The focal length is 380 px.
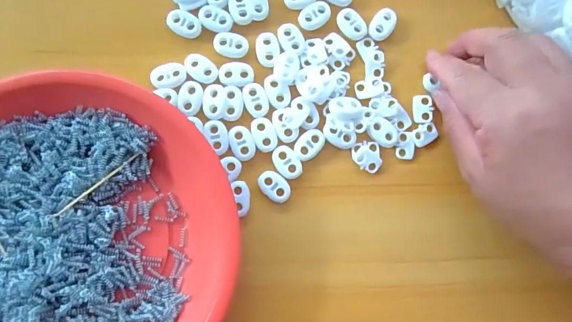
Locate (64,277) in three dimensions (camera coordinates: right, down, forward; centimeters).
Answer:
(-12.8, 6.7, 22.0)

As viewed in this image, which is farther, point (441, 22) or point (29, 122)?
point (441, 22)

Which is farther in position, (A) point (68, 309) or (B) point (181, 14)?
(B) point (181, 14)

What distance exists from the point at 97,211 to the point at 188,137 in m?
0.07

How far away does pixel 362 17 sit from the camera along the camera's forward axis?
0.25m

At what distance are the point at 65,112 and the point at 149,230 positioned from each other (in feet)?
0.28

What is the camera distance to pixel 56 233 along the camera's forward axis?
220mm

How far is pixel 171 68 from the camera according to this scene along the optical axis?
24.2 cm

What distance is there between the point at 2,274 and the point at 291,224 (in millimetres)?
170

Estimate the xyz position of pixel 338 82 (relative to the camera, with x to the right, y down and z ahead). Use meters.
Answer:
(0.034, -0.051, 0.247)

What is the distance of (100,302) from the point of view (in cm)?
22.3

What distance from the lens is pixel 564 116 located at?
7.27 inches

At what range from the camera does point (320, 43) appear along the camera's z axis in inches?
9.89

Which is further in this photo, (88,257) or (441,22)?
(441,22)

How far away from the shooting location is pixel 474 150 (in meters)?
0.22

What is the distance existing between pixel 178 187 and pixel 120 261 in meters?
0.06

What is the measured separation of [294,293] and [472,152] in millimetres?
136

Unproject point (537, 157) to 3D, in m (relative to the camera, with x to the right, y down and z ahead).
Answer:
(0.123, -0.002, 0.185)

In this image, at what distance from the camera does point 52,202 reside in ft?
0.73

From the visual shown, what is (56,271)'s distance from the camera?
0.22 metres

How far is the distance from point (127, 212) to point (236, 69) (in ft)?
0.37
